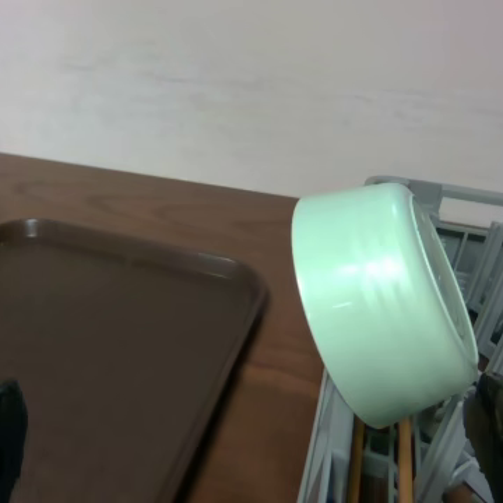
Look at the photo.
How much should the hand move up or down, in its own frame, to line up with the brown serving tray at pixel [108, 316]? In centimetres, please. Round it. down 14cm
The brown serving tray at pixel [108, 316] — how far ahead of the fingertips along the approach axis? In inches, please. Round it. about 10in
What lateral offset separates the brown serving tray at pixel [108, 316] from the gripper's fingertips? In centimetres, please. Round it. left 11cm
